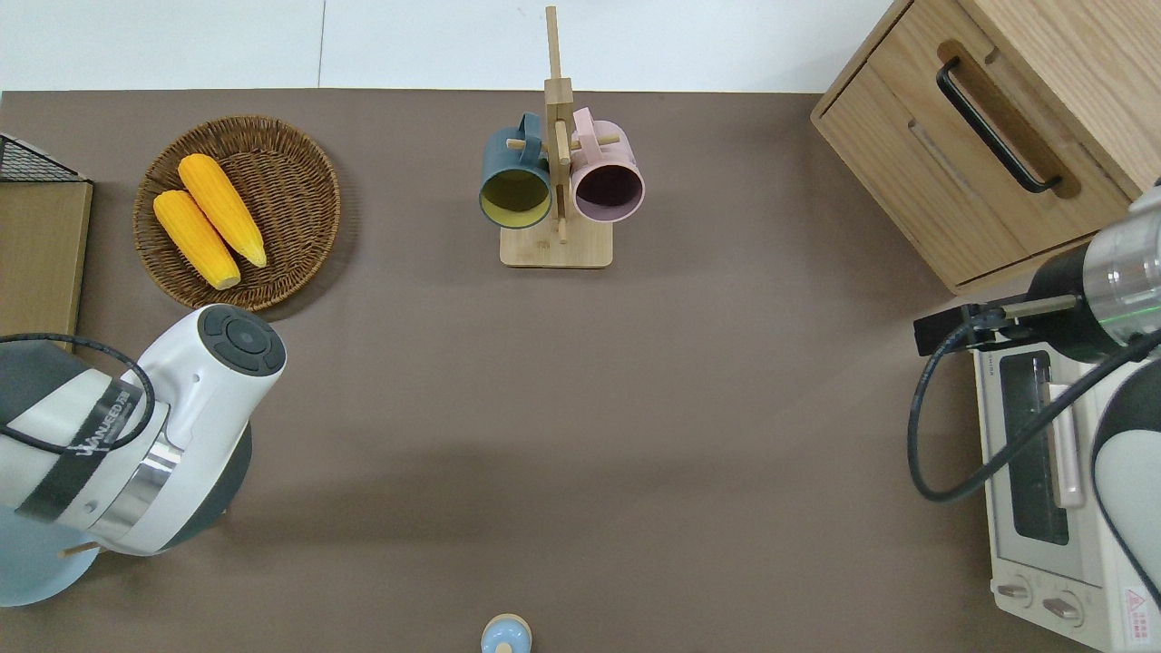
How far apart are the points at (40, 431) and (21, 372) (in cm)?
3.7
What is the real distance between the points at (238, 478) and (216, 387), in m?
0.072
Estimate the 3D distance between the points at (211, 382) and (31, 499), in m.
0.117
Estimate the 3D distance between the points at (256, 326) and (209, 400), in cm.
7.0
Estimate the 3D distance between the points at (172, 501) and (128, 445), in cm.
4.6
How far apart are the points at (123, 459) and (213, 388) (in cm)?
6.7
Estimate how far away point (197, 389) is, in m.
0.440
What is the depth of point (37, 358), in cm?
39.0
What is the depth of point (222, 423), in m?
0.449
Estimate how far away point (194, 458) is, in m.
0.431
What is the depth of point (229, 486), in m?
0.455
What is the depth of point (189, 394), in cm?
43.9
